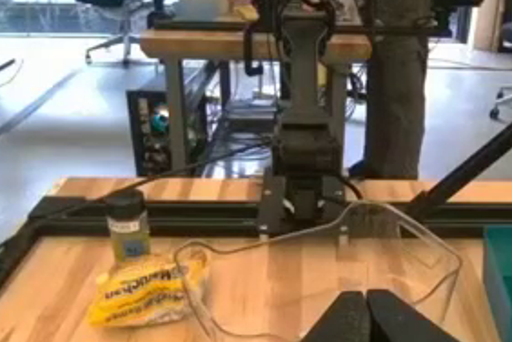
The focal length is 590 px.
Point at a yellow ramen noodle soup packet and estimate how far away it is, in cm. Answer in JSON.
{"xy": [142, 299], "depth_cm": 61.7}
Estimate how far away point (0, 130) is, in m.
3.46
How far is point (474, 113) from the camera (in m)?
3.58
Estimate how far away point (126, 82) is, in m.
4.21
